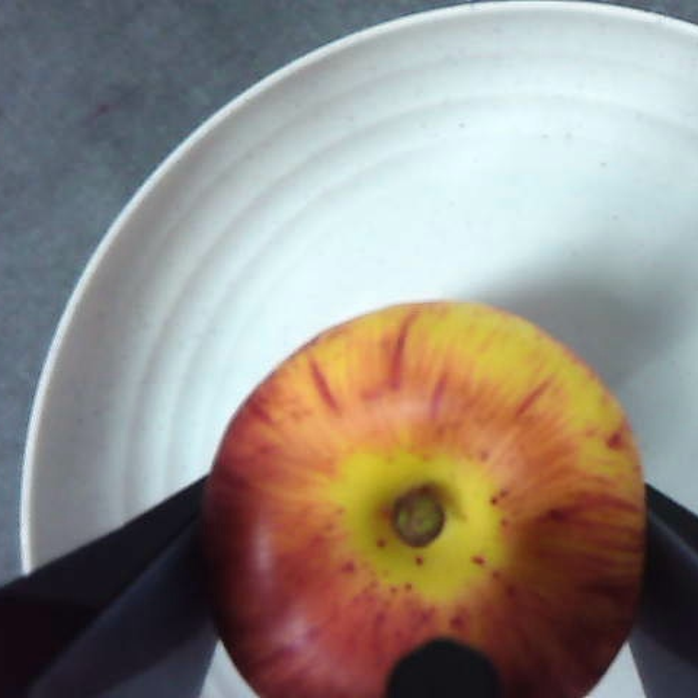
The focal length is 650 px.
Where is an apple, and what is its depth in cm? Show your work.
Position in the image: (428, 479)
Edges: (204, 500), (643, 500)
Apparent size = 643 - 204 = 439 px
Real size: about 6.3 cm
Depth = focal length * real size / apparent size = 650 * 6.3 / 439 = 9.3 cm
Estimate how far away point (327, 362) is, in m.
0.09
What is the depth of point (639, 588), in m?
0.09
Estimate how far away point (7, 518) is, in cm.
14.7
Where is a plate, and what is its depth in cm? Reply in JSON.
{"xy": [615, 175], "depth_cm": 15.3}
